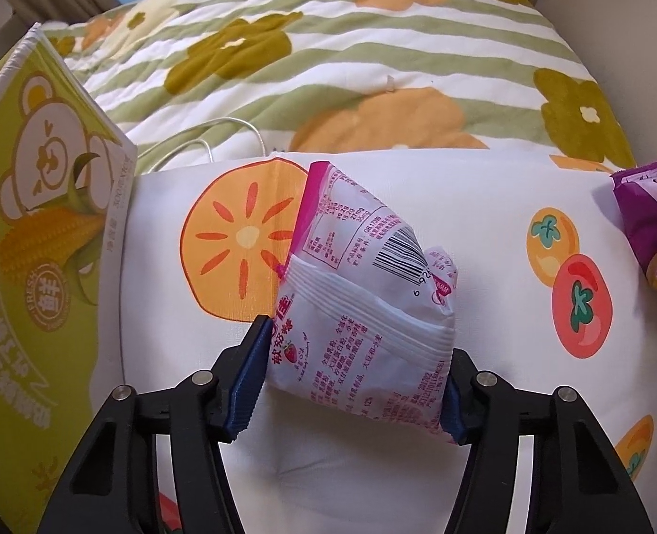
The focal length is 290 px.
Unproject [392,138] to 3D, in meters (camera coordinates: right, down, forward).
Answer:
(0.086, -0.175, 0.364)

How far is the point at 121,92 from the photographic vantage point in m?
0.415

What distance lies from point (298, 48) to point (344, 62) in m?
0.093

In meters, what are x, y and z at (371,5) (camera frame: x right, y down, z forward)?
(0.083, -0.562, 0.434)

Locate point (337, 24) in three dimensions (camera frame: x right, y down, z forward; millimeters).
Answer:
(10, -463, 418)

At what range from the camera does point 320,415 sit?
0.126 metres

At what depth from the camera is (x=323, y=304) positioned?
0.302ft

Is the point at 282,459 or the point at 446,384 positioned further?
the point at 282,459

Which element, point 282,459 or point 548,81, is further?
point 548,81

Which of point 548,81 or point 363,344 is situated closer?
point 363,344

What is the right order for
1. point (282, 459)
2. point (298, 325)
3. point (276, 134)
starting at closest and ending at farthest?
point (298, 325) < point (282, 459) < point (276, 134)

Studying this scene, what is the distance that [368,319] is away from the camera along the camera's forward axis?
0.085m

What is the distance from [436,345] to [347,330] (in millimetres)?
27

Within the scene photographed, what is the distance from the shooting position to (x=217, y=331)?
14.1 cm

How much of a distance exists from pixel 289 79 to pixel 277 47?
0.107 metres

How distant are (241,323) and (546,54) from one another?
759 mm

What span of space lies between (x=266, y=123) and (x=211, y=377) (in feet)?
1.209

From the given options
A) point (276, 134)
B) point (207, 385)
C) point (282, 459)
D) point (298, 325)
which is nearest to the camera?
point (207, 385)

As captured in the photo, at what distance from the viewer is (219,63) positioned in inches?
15.68

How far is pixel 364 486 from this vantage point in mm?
113

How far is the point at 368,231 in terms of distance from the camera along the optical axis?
0.298ft

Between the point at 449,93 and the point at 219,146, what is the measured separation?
0.355 m

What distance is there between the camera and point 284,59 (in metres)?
0.393
